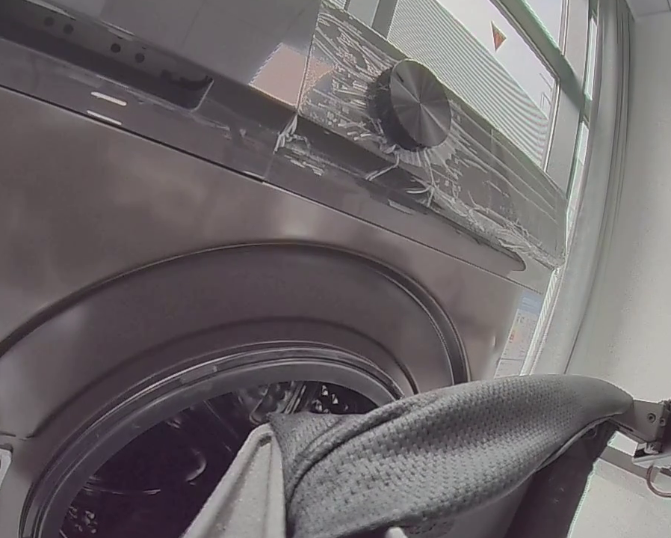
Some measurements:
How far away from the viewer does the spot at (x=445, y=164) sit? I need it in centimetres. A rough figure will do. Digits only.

27

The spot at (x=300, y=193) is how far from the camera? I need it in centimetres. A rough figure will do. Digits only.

21

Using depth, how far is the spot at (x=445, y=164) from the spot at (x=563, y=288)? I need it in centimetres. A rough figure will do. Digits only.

211

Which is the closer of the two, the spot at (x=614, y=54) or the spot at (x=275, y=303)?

spot at (x=275, y=303)

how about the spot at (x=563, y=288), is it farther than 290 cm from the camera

No

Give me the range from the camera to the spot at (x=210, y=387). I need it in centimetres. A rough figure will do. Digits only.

22

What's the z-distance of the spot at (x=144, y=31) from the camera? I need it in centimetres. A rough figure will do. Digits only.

14

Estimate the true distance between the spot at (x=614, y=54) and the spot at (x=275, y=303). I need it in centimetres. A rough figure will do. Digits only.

281

